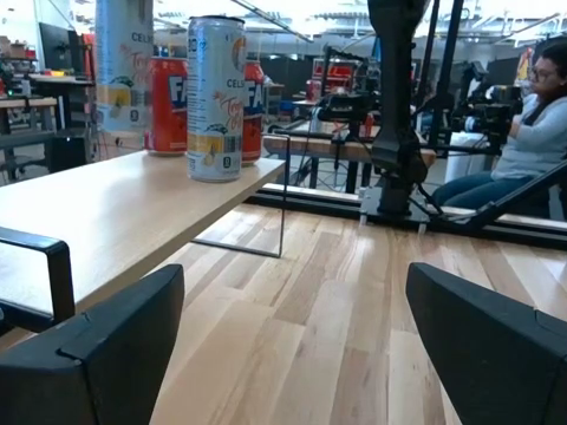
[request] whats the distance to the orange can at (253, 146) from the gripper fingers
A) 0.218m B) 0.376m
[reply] B
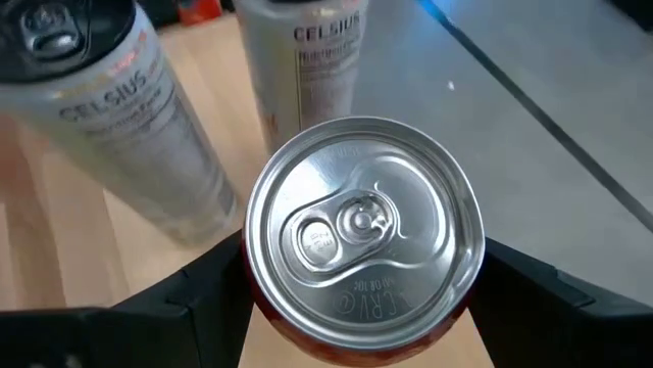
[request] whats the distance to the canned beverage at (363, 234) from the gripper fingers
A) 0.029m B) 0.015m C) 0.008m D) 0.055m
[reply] A
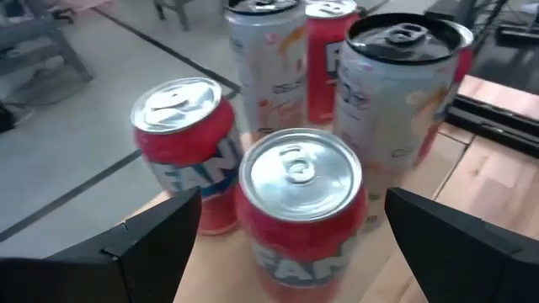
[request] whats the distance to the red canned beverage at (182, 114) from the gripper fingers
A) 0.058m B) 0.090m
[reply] B
